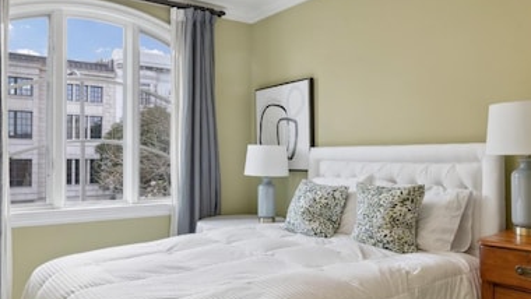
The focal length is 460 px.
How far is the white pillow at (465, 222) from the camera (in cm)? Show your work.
Edge pixels: (473, 192), (456, 252)
Real size ≈ 35.4 cm
Apparent size = sqrt((473 - 456)^2 + (252 - 192)^2) = 62 px
Depth = focal length * real size / apparent size = 460 * 35.4 / 62 = 262.6 cm
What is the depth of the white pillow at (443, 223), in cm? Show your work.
Edge pixels: (450, 188), (430, 252)
Real size ≈ 37.7 cm
Apparent size = sqrt((450 - 430)^2 + (252 - 188)^2) = 67 px
Depth = focal length * real size / apparent size = 460 * 37.7 / 67 = 258.8 cm
